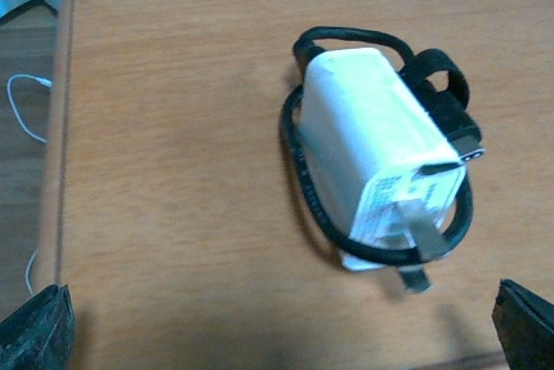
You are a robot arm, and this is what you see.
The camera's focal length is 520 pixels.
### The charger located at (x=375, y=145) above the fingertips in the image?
yes

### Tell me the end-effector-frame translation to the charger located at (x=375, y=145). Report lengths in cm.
right 2.4, up 2.5, forward 2.5

